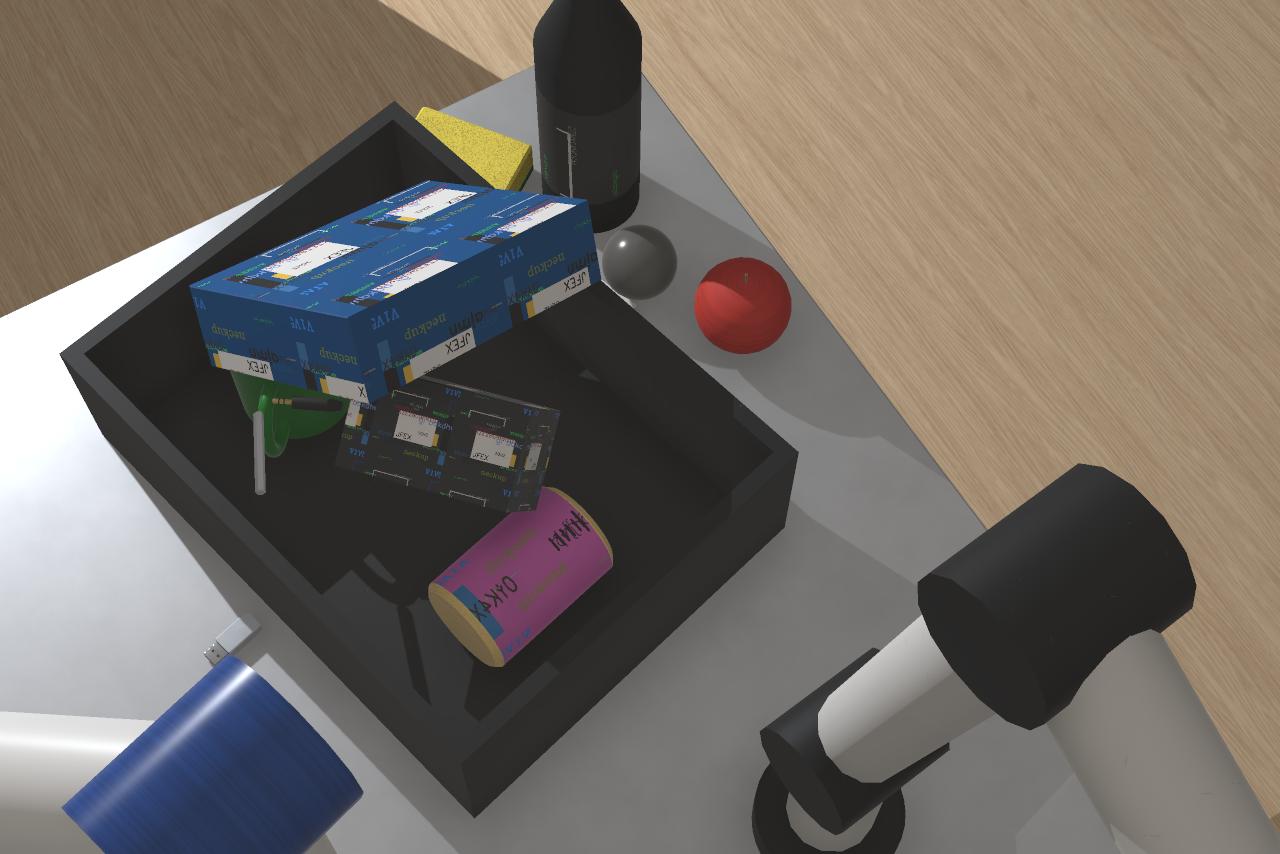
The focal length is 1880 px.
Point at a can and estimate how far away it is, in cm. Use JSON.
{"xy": [521, 577], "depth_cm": 124.2}
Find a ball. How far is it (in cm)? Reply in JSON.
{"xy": [639, 262], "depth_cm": 138.2}
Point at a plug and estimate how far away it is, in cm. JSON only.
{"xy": [234, 638], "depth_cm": 129.2}
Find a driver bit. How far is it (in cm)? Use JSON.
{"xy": [259, 453], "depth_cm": 126.1}
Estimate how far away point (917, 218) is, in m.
2.20
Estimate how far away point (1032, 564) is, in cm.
72.4
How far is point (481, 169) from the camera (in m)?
1.45
